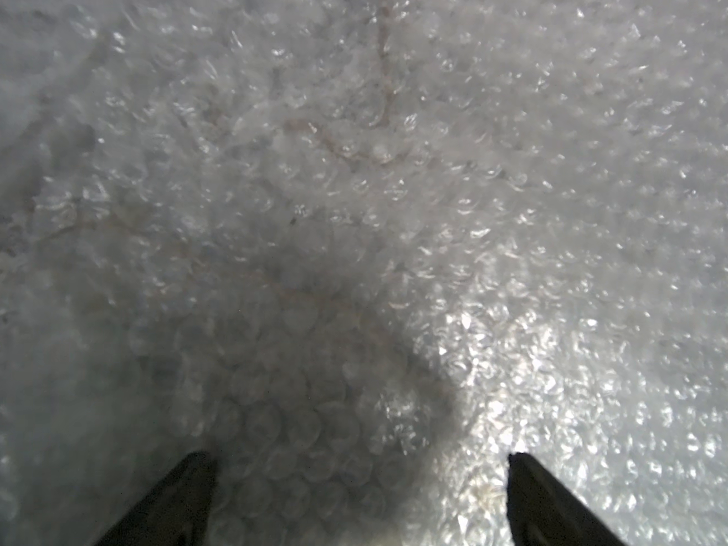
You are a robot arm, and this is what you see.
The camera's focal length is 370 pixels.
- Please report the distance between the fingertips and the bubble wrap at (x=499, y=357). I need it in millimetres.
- I'd put it at 55 millimeters.
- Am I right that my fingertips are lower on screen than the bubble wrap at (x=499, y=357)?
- Yes.
